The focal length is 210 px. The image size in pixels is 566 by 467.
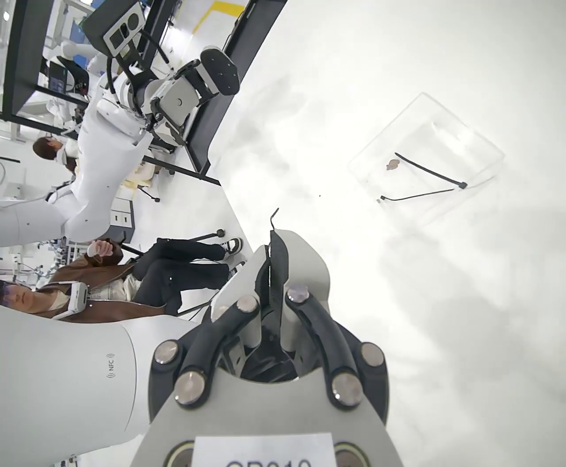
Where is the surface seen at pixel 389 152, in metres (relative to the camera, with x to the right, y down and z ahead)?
(0.125, -0.085, 0.247)

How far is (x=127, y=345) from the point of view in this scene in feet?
1.163

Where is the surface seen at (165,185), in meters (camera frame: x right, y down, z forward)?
(-1.222, -0.426, 2.233)

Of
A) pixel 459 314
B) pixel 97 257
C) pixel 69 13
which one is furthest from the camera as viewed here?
pixel 69 13

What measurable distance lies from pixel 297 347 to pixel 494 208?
215 millimetres

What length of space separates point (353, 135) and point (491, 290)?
22.1 centimetres

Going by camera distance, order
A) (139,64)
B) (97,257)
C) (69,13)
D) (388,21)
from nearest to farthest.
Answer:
1. (388,21)
2. (139,64)
3. (97,257)
4. (69,13)

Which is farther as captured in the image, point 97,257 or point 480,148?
point 97,257

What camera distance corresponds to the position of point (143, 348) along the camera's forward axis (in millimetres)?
368

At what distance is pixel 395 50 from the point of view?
0.253 m

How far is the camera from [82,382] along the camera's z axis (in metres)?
0.280

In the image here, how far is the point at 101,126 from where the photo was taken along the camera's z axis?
1.153 ft

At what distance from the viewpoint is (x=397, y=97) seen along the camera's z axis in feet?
0.811

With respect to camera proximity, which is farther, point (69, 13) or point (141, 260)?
point (69, 13)

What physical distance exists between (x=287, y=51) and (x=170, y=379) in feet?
1.610

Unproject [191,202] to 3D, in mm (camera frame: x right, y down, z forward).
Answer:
(-742, -196, 1769)

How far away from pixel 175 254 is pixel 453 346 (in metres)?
1.065

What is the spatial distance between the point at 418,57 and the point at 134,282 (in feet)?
4.282

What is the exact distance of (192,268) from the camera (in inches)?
40.35

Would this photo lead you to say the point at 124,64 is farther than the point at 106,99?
No

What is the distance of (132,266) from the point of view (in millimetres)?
1088

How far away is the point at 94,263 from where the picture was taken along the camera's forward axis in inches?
39.72

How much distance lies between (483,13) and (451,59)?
0.188 feet
